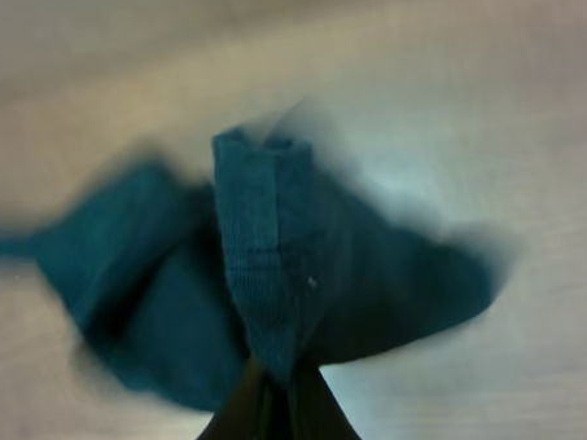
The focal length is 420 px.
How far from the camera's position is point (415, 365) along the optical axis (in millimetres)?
351

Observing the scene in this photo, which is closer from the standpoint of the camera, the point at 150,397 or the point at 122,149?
the point at 150,397

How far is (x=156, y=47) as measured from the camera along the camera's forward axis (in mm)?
413

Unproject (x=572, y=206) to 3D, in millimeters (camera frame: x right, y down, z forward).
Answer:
(230, -11, 353)

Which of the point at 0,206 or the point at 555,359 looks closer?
the point at 555,359

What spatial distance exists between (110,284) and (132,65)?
23.0cm

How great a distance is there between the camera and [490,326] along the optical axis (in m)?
0.347

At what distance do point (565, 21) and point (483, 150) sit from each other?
0.140 metres

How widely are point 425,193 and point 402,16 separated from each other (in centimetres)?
17.7

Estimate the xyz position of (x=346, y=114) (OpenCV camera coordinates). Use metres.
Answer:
(0.050, -0.100, 0.398)

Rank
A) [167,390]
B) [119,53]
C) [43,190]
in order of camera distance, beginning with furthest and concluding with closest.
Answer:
[43,190]
[119,53]
[167,390]

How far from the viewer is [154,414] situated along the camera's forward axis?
14.90 inches

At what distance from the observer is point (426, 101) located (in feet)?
1.273

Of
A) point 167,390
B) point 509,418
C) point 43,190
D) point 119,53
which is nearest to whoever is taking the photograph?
point 509,418

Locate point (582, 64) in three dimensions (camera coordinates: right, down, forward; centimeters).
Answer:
(25.1, -13.6, 37.1)

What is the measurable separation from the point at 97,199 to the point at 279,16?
253 mm

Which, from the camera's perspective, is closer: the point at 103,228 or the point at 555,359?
the point at 555,359

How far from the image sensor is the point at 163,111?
1.413 ft

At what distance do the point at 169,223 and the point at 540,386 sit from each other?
330 millimetres

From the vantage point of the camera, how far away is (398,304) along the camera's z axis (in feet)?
1.107

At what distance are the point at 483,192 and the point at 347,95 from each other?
151 mm

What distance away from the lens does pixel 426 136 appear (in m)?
0.382

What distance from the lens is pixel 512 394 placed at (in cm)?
33.6
